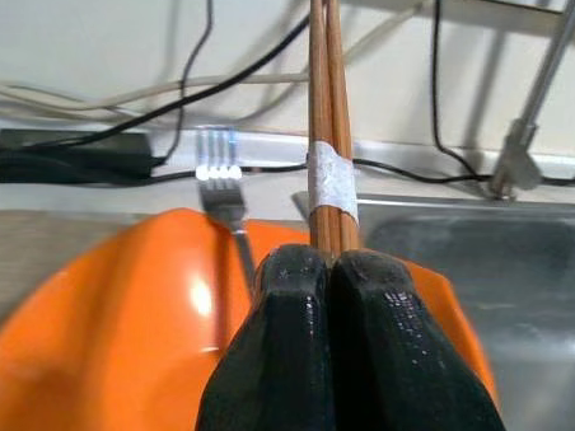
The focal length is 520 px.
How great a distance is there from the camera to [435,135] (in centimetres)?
59.5

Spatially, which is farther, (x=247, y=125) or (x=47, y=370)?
(x=247, y=125)

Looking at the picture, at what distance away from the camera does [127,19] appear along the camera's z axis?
0.462m

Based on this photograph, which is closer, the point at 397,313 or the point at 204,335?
the point at 397,313

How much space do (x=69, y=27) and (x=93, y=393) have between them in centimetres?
36.7

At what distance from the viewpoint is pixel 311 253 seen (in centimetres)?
9.3

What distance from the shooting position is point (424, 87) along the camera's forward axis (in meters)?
0.580

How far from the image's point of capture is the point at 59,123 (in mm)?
472

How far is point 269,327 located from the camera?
67 mm

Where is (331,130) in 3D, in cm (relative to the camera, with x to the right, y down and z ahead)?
(1.3, -2.4, 14.8)

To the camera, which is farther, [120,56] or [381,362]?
[120,56]

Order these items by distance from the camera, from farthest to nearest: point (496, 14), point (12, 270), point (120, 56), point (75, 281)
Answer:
point (496, 14) → point (120, 56) → point (12, 270) → point (75, 281)

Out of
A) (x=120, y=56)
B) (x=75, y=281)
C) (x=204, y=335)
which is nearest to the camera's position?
(x=75, y=281)

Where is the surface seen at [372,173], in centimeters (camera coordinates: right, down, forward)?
(9.7, -4.7, 59.1)

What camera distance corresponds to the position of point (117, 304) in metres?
0.234

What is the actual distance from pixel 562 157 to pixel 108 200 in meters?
0.571

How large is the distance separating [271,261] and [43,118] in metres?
0.449

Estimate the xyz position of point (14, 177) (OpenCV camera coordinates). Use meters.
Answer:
(-0.231, -0.032, 0.432)

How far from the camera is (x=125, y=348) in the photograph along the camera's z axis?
0.745 ft

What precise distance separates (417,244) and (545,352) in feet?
0.840

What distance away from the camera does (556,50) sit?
1.744 feet

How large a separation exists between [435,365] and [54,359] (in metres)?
0.175

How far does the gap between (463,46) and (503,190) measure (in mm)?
168
